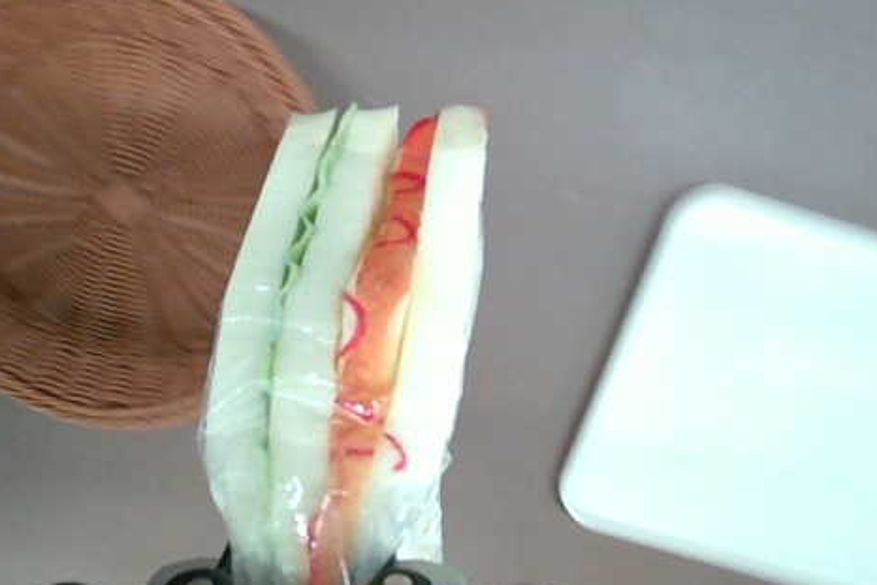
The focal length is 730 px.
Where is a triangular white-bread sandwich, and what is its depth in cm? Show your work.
Position in the image: (345, 326)
Opposite edges: (208, 397), (450, 432)
Span in pixels = √((450 - 208)² + (432 - 397)²) = 245 px
Actual span ≈ 4.5 cm
Depth = focal length · actual span / span in pixels = 730 · 4.5 / 245 = 13.4 cm
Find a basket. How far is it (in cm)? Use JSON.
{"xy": [81, 128], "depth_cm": 47.8}
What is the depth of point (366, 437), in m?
0.128
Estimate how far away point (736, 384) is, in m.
0.525
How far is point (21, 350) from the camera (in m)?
0.499
